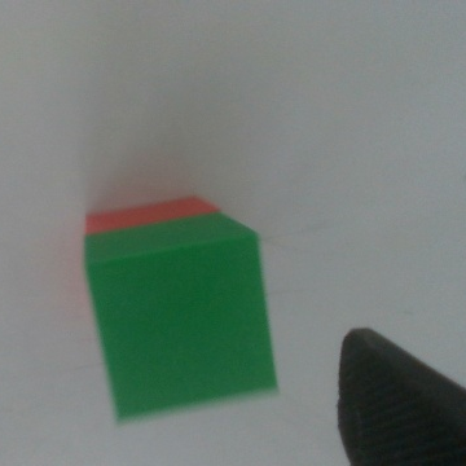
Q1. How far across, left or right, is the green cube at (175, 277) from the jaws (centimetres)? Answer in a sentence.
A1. I'd say 0.3 cm to the right.

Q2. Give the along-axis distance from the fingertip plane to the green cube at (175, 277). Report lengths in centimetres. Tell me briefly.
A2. 2.8 cm along the approach axis.

